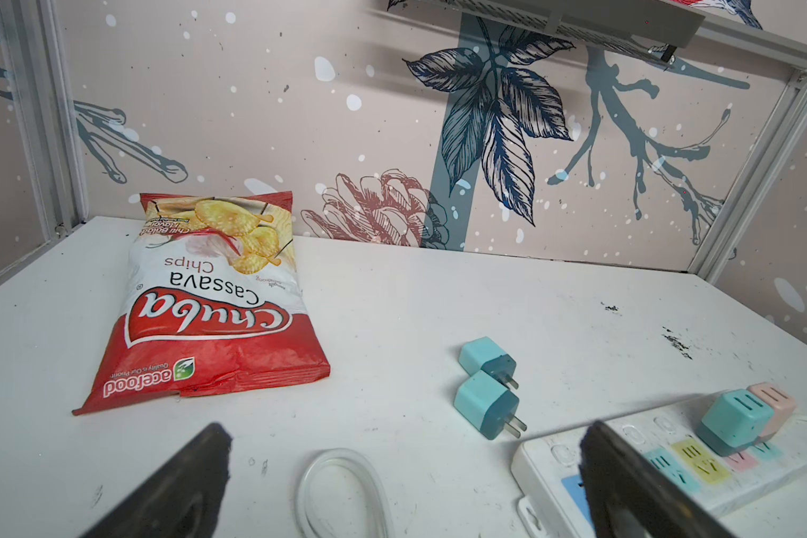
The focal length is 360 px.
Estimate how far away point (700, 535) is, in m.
0.060
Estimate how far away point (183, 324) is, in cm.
30.2
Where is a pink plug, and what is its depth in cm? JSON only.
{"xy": [779, 400], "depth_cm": 31.8}
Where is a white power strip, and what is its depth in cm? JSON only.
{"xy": [726, 482], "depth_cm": 28.9}
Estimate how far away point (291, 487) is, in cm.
25.2
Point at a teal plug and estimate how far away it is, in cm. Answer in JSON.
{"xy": [485, 402], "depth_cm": 31.7}
